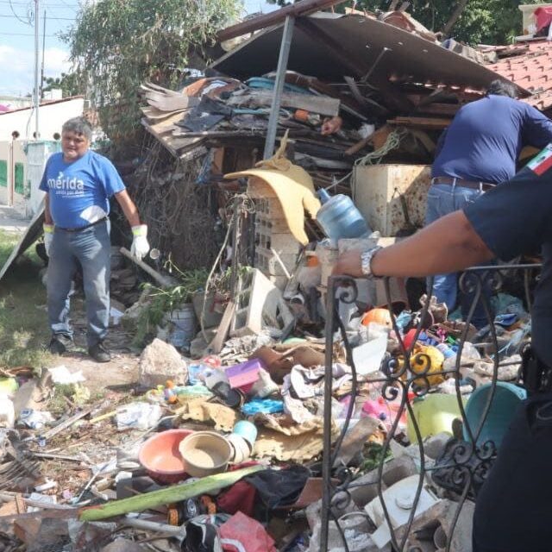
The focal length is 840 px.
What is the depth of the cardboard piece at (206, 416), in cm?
486.7
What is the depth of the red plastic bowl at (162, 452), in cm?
414.5
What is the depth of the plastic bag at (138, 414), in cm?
519.9
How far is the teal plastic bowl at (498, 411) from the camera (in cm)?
306.8
